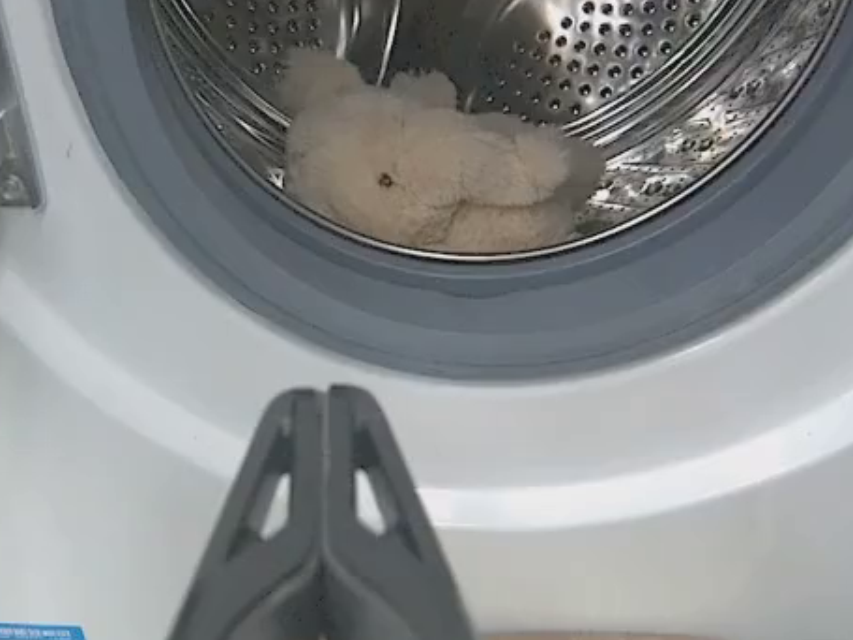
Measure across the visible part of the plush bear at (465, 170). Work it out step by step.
True size ≈ 18.2 cm
Opposite edges: (289, 127), (583, 200)
Size in the image = √((583 - 289)² + (200 - 127)²) = 303 px
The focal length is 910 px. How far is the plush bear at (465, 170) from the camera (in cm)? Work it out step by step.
Distance = focal length · true size / size in the image = 910 · 18.2 / 303 = 54.7 cm
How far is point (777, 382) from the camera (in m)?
0.417
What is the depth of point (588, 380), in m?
0.425
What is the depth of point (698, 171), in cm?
45.6
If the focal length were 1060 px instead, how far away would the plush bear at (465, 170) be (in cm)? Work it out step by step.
Distance = focal length · true size / size in the image = 1060 · 18.2 / 303 = 63.7 cm
